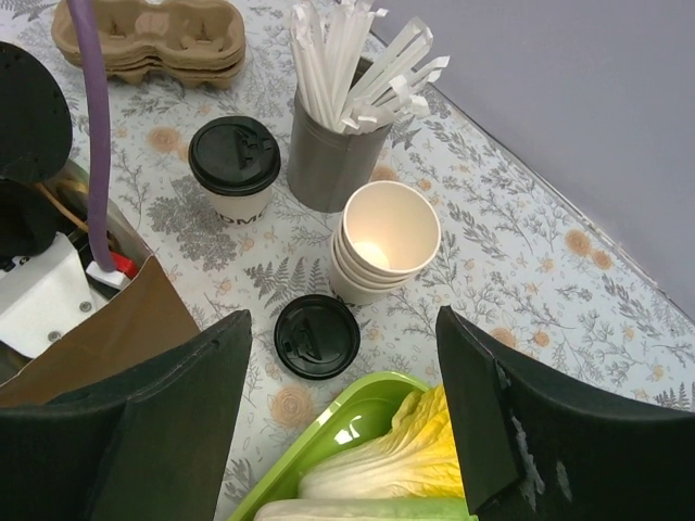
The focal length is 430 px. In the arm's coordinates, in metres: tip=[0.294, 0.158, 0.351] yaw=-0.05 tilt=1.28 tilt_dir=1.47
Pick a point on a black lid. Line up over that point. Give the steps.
Black lid: pixel (317, 330)
Spot straight below the gripper: (290, 406)
Gap right in the picture ≈ 0.024 m
Gap up in the picture ≈ 0.078 m
Picture right, in the arm's axes = (cos(yaw), sin(yaw)) = (cos(-0.05), sin(-0.05)) = (0.999, -0.050)
Picture up, in the arm's axes = (-sin(yaw), cos(yaw)) = (0.050, 0.999)
Move = gap right * picture right + gap up * picture up = 0.024 * (0.999, -0.050) + 0.078 * (0.050, 0.999) = (0.028, 0.077) m
New position = tip + move = (0.294, 0.158) + (0.028, 0.077) = (0.322, 0.235) m
Distance to move = sqrt(0.028^2 + 0.077^2) = 0.082 m
Already lined up (within 0.02 m)? 0.082 >= 0.02, so no
